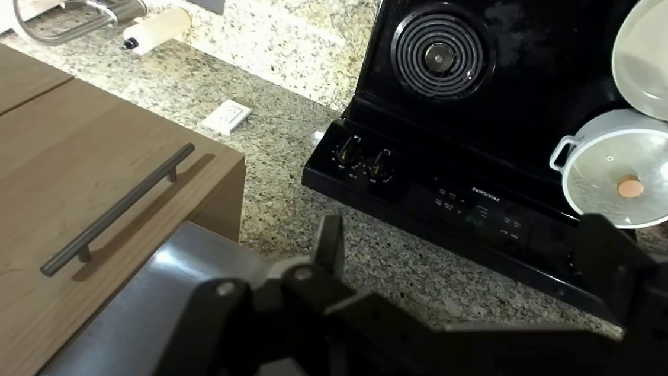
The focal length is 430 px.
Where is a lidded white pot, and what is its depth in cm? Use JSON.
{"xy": [651, 171], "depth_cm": 86.9}
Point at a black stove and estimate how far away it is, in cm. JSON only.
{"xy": [532, 94], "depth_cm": 96.5}
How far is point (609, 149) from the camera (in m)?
0.873
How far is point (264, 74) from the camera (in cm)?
120.3
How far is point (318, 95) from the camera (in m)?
1.196
